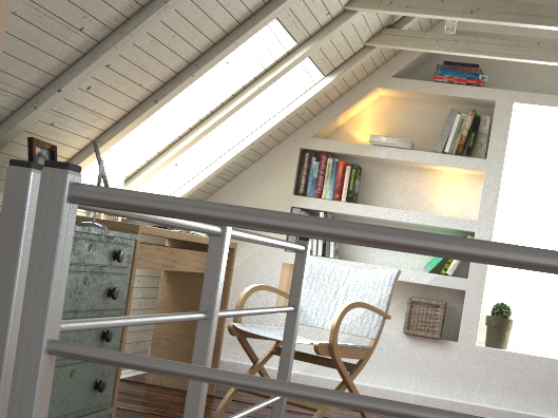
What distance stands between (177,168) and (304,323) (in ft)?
3.84

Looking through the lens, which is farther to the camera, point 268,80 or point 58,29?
point 268,80

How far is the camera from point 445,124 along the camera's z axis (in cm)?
510

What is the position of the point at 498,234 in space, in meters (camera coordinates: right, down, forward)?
(1.23, 0.15, 5.16)

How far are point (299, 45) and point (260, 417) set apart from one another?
1712 millimetres

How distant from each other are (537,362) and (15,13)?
10.9 ft

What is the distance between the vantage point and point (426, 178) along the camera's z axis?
17.3 feet

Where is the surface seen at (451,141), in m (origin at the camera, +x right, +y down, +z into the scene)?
(0.94, -0.36, 5.06)

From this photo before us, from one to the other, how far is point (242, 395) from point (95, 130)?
6.16 feet

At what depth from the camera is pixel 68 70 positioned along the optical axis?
311 centimetres

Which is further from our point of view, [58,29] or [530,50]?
[530,50]

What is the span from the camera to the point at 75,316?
309cm

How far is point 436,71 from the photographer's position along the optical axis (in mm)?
5327

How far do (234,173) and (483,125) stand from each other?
1.40 metres

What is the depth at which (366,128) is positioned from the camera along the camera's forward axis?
17.7ft

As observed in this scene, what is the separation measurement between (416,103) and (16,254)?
4.44m

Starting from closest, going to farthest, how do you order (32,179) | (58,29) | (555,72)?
(32,179), (58,29), (555,72)

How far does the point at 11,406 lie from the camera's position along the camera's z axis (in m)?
1.00

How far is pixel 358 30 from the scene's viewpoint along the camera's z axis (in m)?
4.47

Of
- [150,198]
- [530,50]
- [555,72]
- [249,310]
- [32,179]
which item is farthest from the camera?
[555,72]

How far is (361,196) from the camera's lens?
5.37 meters

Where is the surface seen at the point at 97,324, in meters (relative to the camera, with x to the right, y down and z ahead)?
(-0.26, 0.17, 1.32)
